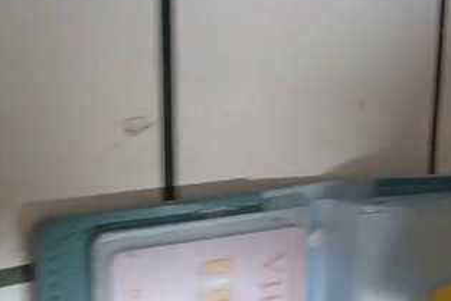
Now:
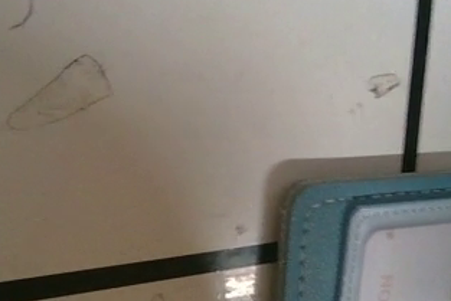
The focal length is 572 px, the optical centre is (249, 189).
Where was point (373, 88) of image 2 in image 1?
[128, 129]
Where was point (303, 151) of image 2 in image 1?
[67, 184]
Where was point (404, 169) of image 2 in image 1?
[165, 193]
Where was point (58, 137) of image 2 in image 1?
out of view
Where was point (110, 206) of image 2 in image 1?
out of view
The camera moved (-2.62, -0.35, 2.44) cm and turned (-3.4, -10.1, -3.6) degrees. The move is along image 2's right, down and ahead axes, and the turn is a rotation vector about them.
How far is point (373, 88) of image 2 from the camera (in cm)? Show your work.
Same point in image 1: (128, 129)
Lens distortion: small
With the camera's turn undone = (128, 129) rotated by (3.4, 10.1, 3.6) degrees = (235, 92)
Parallax in x = 235 - 373 = -138 px
Pixels from centre = 235 - 249 = -14 px
Depth = (focal length * move right - pixels from centre * move ahead) / parallax = (572 * (-2.62) - (-14) * 2.44) / (-138) = (-1498.64 - (-34.16)) / (-138) = -1464.48 / (-138) = 10.6 cm
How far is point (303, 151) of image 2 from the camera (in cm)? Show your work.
Same point in image 1: (67, 184)
Lens distortion: small
With the camera's turn undone = (67, 184) rotated by (3.4, 10.1, 3.6) degrees = (174, 143)
Parallax in x = 174 - 303 = -129 px
Pixels from centre = 174 - 249 = -75 px
Depth = (focal length * move right - pixels from centre * move ahead) / parallax = (572 * (-2.62) - (-75) * 2.44) / (-129) = (-1498.64 - (-183)) / (-129) = -1315.64 / (-129) = 10.2 cm
